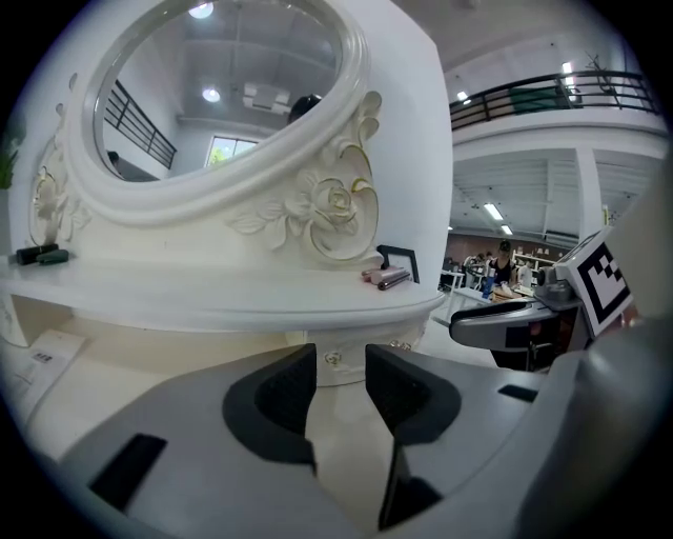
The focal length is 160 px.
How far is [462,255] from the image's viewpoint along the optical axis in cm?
404.6

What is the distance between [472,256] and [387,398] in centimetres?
546.3

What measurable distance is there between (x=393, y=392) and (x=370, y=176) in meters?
0.270

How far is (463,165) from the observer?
78.76 inches

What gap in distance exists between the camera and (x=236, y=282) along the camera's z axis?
5.08 inches

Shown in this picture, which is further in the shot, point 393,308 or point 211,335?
point 211,335

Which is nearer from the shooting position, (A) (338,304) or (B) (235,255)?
(A) (338,304)

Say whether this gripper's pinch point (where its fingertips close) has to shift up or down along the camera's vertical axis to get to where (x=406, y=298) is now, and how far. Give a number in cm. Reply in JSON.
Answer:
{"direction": "up", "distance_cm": 2.2}

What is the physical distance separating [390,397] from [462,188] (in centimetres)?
434.0

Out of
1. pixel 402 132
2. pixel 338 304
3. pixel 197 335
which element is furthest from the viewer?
pixel 402 132

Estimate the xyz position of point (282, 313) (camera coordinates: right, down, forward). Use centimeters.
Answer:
(-3.4, 2.8, 9.1)

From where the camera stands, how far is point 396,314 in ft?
0.401

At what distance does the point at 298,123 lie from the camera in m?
0.157

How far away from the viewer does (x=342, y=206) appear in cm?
20.3

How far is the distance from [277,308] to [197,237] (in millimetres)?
155

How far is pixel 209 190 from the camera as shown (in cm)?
13.4

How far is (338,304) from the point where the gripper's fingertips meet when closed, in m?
0.027

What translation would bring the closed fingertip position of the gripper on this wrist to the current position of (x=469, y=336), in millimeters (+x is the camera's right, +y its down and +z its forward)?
(112, 10, 4)

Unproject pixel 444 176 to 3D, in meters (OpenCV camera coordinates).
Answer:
(0.329, -0.282, 0.398)

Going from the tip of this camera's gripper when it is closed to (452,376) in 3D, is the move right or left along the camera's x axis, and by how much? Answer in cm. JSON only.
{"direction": "right", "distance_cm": 4.1}

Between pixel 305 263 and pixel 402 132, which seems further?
pixel 402 132

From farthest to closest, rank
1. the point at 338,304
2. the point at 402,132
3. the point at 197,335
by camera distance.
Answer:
the point at 402,132, the point at 197,335, the point at 338,304

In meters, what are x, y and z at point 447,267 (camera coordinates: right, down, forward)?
(3.365, 0.021, 4.322)

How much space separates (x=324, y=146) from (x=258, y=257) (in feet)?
0.572

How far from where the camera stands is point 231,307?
0.084 m

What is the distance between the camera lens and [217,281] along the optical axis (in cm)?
12.3

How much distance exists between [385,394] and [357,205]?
236 millimetres
